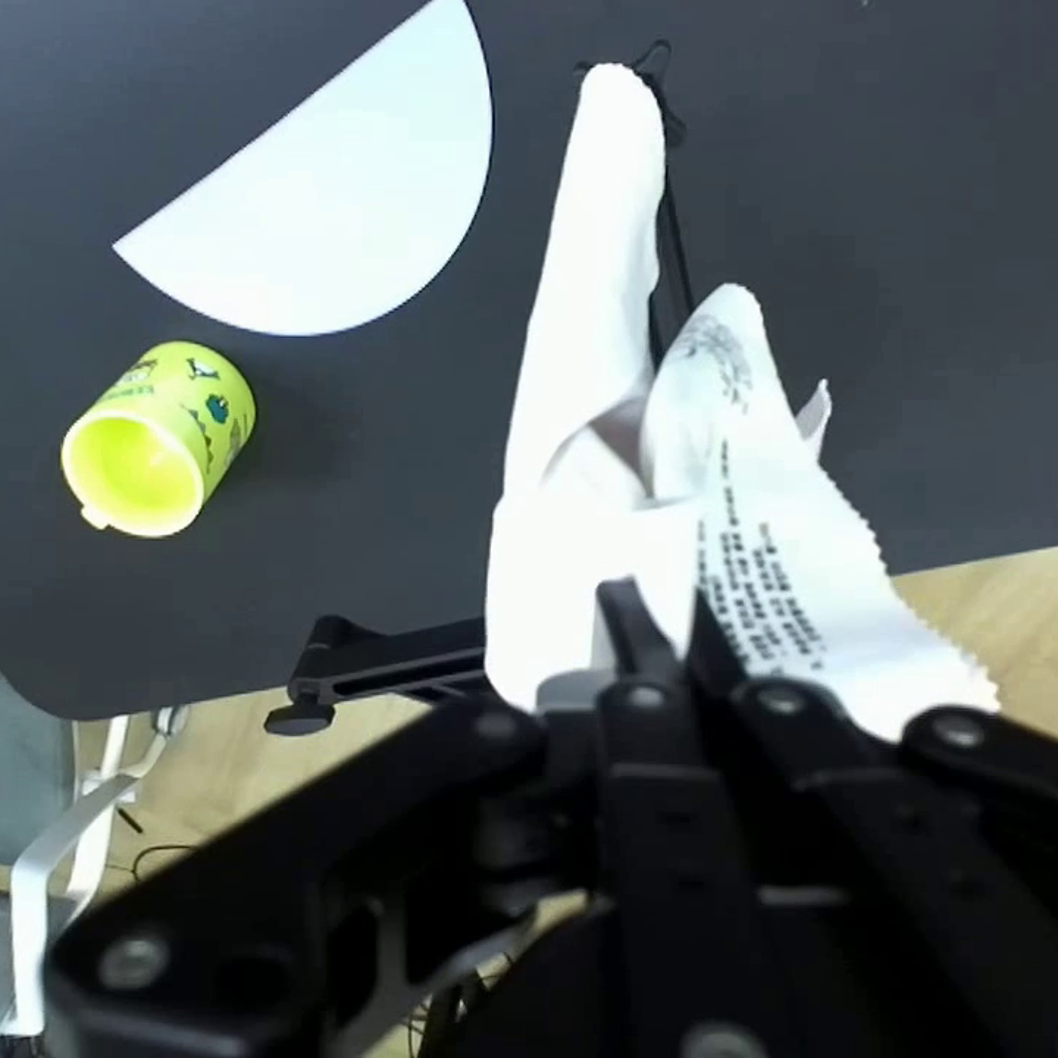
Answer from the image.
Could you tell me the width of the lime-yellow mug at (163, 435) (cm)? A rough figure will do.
9 centimetres
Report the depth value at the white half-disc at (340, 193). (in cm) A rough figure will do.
61 centimetres
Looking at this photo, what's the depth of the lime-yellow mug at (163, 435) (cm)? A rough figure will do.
62 centimetres
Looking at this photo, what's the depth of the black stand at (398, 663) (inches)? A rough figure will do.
22 inches
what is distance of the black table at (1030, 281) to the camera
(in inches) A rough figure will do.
22 inches
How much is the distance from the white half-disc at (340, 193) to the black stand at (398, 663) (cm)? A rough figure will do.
27 centimetres
